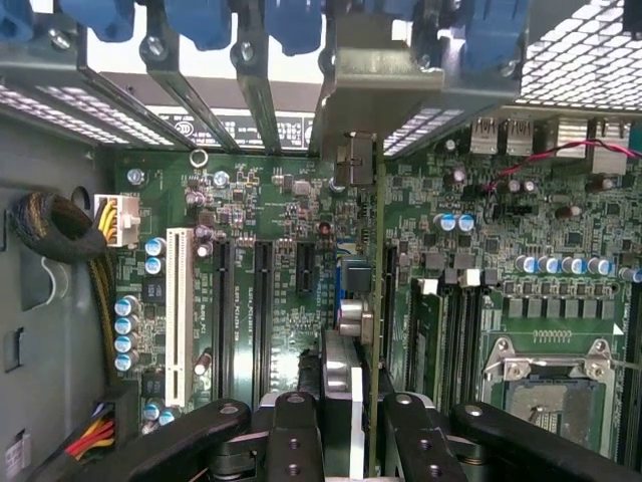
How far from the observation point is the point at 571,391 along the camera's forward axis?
21.4 centimetres

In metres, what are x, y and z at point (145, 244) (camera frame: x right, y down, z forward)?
(-0.084, -0.001, 0.190)

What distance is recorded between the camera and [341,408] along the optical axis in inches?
4.29

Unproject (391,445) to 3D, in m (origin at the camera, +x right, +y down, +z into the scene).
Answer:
(0.016, 0.046, 0.090)

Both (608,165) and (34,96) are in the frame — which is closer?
(34,96)

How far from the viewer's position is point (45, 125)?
5.46 inches

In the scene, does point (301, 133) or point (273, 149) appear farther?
point (273, 149)

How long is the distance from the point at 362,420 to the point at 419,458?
0.036 metres

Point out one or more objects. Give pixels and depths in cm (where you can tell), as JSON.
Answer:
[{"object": "green motherboard", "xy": [270, 201], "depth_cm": 20.0}, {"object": "CPU socket", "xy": [548, 372], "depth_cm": 21.4}, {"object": "gpu", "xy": [353, 301]}, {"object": "cable bundles", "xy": [61, 230]}, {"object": "blue latches", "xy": [291, 19], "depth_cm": 7.9}]

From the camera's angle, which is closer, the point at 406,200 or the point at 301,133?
the point at 301,133

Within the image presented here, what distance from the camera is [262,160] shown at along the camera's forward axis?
198 millimetres

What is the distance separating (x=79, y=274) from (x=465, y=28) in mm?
181

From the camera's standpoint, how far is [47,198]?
13.7 centimetres

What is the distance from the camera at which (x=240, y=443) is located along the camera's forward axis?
0.301ft

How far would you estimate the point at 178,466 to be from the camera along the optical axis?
0.269 ft

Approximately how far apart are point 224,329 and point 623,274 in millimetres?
215

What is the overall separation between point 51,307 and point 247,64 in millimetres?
134

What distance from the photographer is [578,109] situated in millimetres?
170
